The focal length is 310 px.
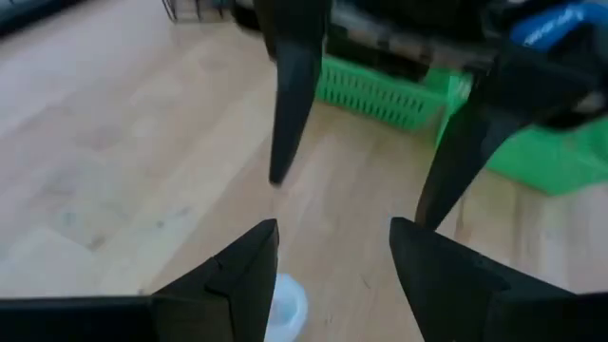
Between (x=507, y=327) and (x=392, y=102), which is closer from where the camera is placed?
(x=507, y=327)

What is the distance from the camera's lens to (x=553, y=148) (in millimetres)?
252

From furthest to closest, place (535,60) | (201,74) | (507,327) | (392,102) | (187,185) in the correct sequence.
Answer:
(201,74) → (392,102) → (187,185) → (535,60) → (507,327)

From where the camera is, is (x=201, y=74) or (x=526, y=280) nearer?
(x=526, y=280)

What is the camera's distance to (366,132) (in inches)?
12.62

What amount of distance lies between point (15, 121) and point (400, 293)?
362mm

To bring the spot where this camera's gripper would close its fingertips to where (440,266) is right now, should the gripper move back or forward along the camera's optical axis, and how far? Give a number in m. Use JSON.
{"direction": "back", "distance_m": 0.036}

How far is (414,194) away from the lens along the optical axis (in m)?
0.285

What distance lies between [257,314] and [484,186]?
29.1cm

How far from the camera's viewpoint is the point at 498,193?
0.974 ft

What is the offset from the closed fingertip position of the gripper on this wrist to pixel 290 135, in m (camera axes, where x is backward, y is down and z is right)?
(-0.025, -0.036, -0.017)

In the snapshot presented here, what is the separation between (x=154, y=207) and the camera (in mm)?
245

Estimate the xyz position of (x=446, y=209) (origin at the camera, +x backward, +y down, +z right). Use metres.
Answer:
(-0.128, 0.015, 0.058)

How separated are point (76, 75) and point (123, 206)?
0.173m

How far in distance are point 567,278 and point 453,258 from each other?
26.9 centimetres

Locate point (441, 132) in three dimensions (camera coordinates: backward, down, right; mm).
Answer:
(-300, -41, 132)

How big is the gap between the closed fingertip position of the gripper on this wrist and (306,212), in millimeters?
151

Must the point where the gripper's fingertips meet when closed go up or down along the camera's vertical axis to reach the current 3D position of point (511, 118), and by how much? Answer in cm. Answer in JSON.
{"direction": "up", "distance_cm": 4.2}

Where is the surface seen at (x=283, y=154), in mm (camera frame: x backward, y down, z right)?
(-135, -9, -10)

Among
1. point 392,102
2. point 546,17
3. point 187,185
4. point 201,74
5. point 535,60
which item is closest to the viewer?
point 535,60

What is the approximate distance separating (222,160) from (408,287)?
0.221 meters

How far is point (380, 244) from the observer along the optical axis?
0.252 m

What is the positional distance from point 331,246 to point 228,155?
0.124m

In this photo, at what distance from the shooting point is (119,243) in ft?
0.741

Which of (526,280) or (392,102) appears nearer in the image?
(526,280)

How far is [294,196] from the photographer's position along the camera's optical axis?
0.878 ft

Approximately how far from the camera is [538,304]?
4.7 centimetres
